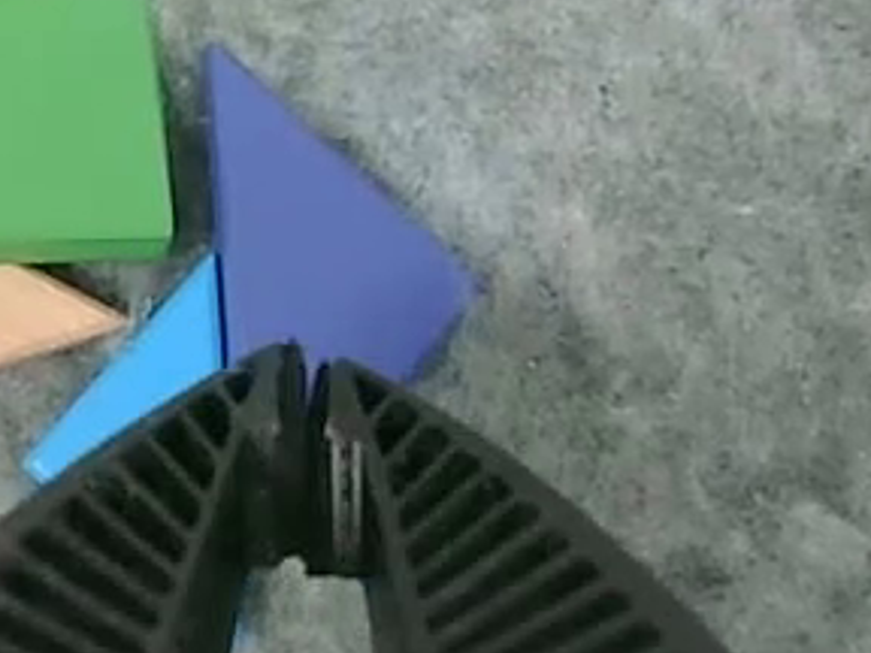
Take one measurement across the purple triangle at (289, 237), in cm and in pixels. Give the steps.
Physical size ≈ 2.5 cm
Edge pixels: (225, 309), (352, 167)
Size in pixels = √((352 − 225)² + (309 − 167)²) = 191 px
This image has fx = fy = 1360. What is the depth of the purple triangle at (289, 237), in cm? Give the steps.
Distance = focal length × physical size ÷ size in pixels = 1360 × 2.5 ÷ 191 = 17.8 cm
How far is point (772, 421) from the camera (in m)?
0.19
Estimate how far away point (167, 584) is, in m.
0.10
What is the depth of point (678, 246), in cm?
19.1
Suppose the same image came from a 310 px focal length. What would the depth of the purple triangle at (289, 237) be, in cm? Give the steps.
Distance = focal length × physical size ÷ size in pixels = 310 × 2.5 ÷ 191 = 4.1 cm
